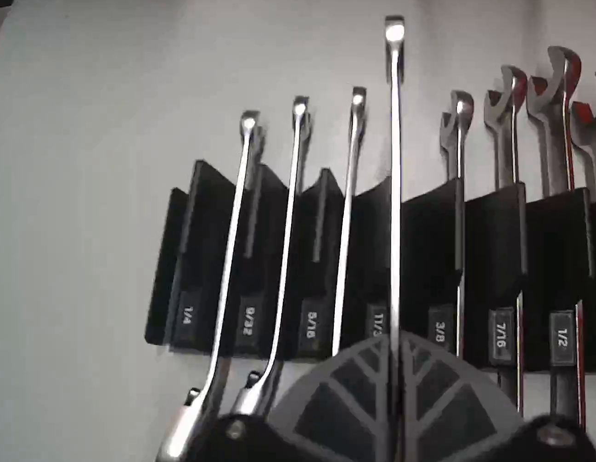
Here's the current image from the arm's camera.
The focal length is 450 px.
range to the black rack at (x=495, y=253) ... 12.2 centimeters
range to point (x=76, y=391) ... 16.0 centimeters
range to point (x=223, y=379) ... 15.0 centimeters
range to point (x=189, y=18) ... 19.8 centimeters
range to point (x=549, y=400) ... 13.3 centimeters
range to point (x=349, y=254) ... 13.6 centimeters
